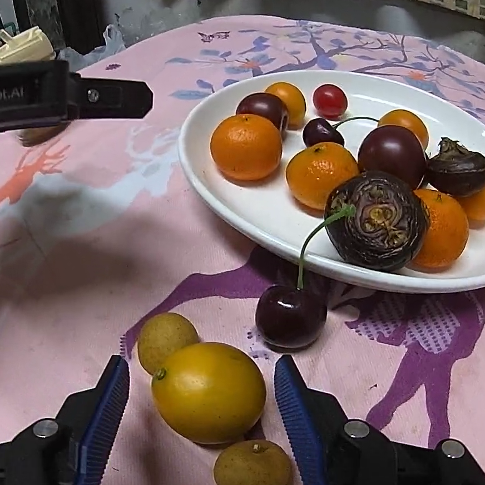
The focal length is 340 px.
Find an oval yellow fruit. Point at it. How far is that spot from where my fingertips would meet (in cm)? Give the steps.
Where the fingertips would meet: pixel (205, 371), depth ≈ 12.9 cm
Oval yellow fruit: pixel (208, 391), depth ≈ 10.5 cm
Ahead = object depth - fingertip depth = 10.5 - 12.9 = -2.4 cm
Right of the fingertips ≈ 0.1 cm
Down from the fingertips ≈ 0.0 cm
Total distance = √(ahead² + right² + down²) = √((-2.4)² + 0.1² + 0.0²) = 2.4 cm
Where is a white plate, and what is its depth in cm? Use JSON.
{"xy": [479, 276], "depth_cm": 11.2}
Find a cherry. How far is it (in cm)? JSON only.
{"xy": [291, 316], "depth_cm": 13.3}
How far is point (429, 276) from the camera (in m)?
0.145
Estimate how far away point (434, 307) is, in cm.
14.3
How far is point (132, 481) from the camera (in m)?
0.116
